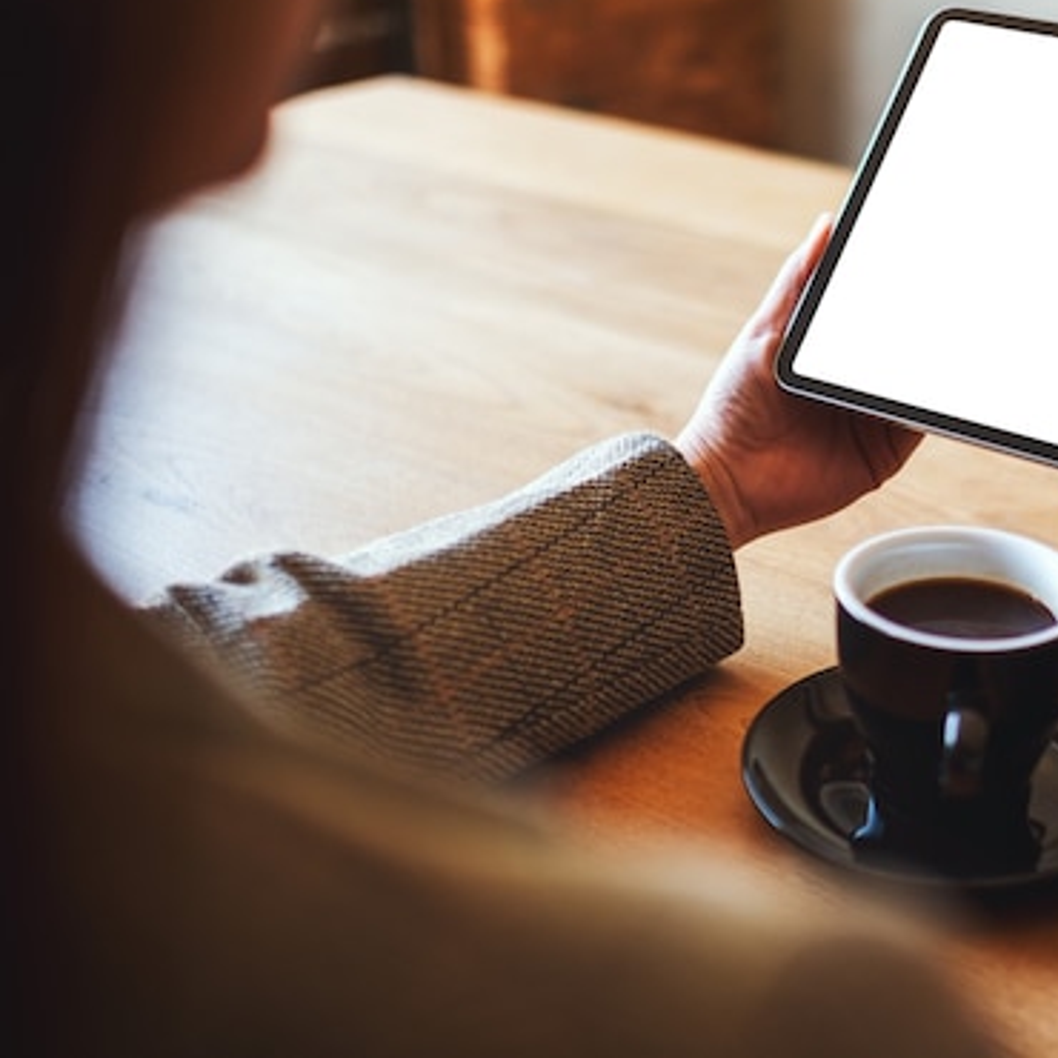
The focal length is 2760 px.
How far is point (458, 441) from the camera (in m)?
1.218
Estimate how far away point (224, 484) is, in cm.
116.9
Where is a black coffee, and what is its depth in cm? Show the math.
Pixel: (965, 607)
Endpoints: (870, 601), (1056, 619)
Apparent span = sqrt((1056 - 870)^2 + (619 - 601)^2) = 187 px
Real span ≈ 6.3 cm
Depth = focal length * real span / apparent span = 2760 * 6.3 / 187 = 93.0 cm
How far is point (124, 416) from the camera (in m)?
1.237
